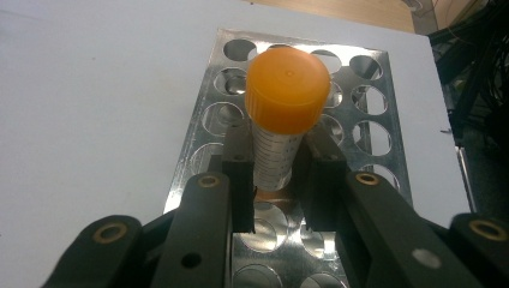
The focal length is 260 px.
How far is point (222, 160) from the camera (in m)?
0.078
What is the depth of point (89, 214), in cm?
16.5
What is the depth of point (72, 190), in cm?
17.2
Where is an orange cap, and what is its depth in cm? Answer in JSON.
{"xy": [288, 79], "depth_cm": 6.1}
